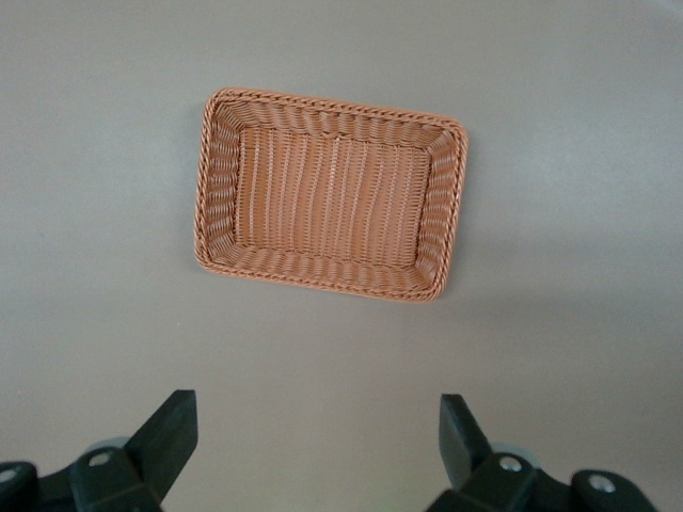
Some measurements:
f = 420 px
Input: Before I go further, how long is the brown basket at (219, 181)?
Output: 34.6 centimeters
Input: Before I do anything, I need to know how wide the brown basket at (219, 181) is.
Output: 24.3 centimeters
